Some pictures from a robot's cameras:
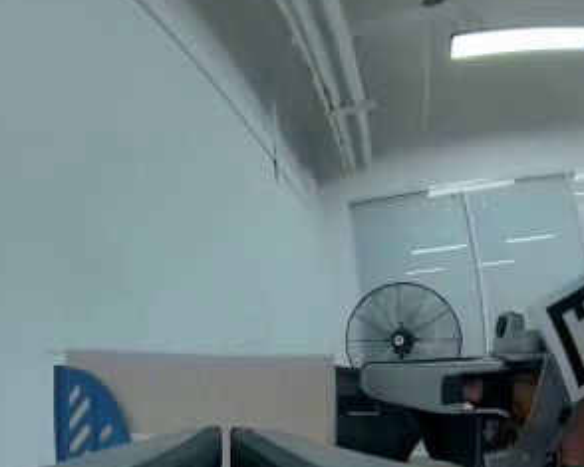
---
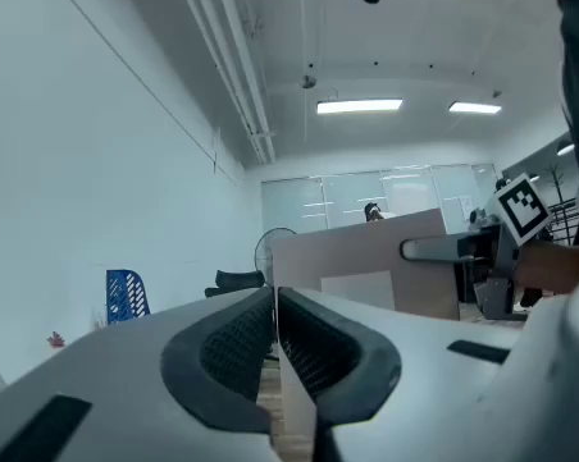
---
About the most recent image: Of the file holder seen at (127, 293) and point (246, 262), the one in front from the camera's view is the file holder seen at (127, 293).
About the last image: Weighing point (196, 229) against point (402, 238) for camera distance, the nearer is point (402, 238).
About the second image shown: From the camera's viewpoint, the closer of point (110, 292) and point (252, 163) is point (110, 292).
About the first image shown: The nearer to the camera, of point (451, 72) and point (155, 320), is point (155, 320).
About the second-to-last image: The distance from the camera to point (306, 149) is 3.17 m.
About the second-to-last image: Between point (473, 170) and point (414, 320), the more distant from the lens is point (473, 170).
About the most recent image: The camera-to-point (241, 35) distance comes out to 1.02 m.
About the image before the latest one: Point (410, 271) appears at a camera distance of 2.88 m.
